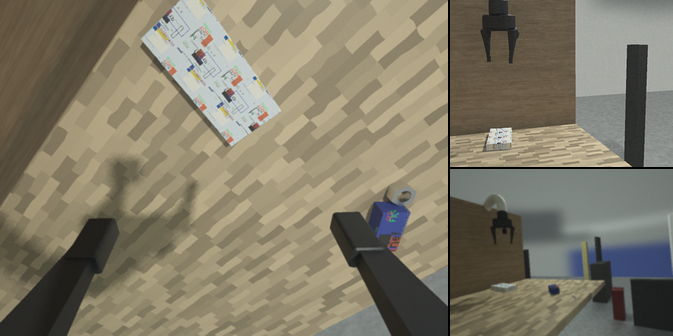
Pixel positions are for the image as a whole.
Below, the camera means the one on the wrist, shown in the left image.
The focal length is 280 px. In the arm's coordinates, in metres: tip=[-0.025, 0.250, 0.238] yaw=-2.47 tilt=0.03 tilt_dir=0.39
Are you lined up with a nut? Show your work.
Nut: at (403, 197)
Going straight down, the gripper lands at: (227, 81)
Gap right in the image ≈ 0.269 m
Gap up in the image ≈ -0.183 m
Image right, in the arm's axes = (cos(yaw), sin(yaw)) = (cos(-2.47), sin(-2.47)) = (-0.783, -0.622)
Image up, in the arm's axes = (-sin(yaw), cos(yaw)) = (0.622, -0.783)
Move = gap right × image right + gap up × image up = 0.269 × (-0.783, -0.622) + (-0.183) × (0.622, -0.783) = (-0.324, -0.024) m
Target = tip + move = (-0.025, 0.250) + (-0.324, -0.024) = (-0.349, 0.226) m
Distance to move = √((-0.324)² + (-0.024)²) = 0.325 m
Lined up (within 0.02 m)? 0.325 ≥ 0.02, so no
